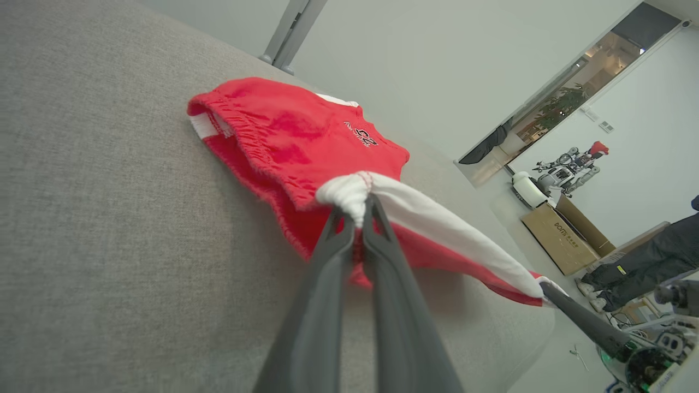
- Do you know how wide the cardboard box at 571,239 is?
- roughly 0.64 metres
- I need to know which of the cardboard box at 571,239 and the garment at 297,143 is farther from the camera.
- I think the cardboard box.
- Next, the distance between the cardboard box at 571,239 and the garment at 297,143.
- Just about 2.96 metres.
